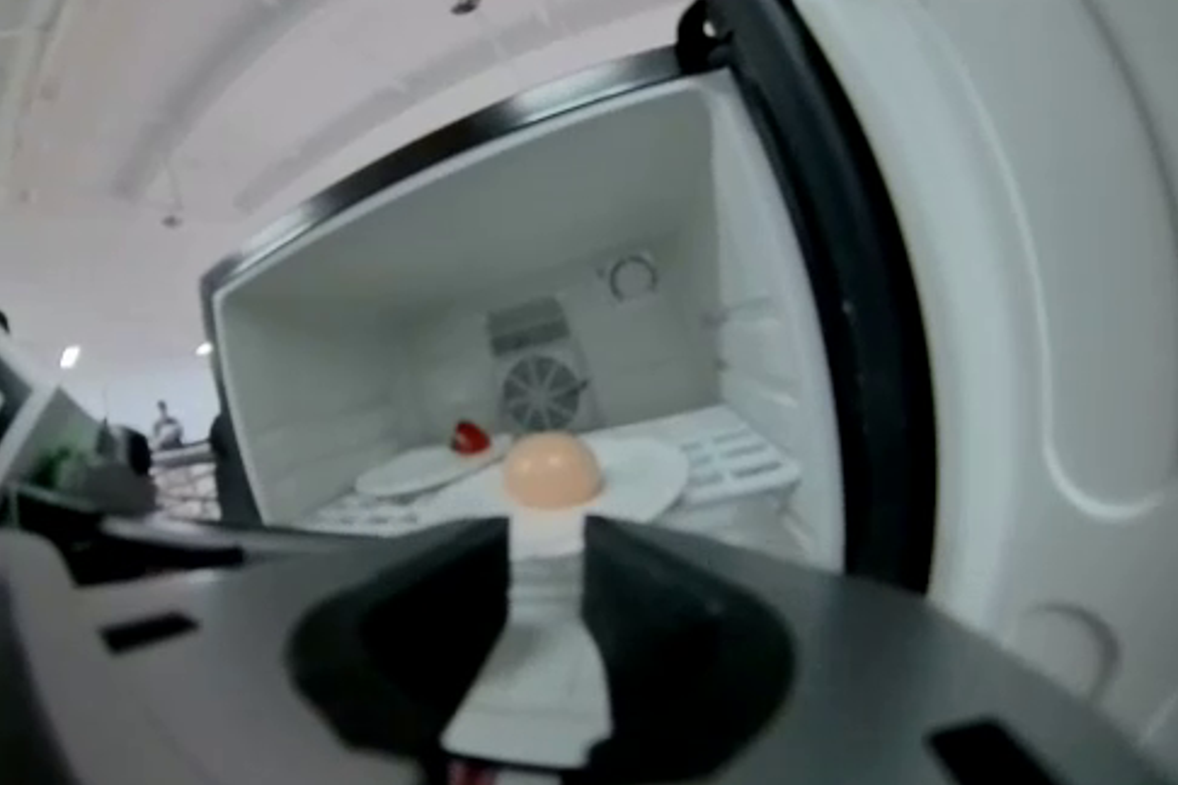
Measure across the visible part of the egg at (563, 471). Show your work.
True size: about 4.9 cm
Edges: (505, 471), (599, 471)
Apparent size = 599 - 505 = 94 px
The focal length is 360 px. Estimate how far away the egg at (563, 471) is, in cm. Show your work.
Depth = focal length * true size / apparent size = 360 * 4.9 / 94 = 18.8 cm
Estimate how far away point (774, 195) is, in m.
0.13
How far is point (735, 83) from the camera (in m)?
0.13
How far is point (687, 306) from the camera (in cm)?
33.4
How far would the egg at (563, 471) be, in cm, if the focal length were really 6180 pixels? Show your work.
Depth = focal length * true size / apparent size = 6180 * 4.9 / 94 = 322.1 cm
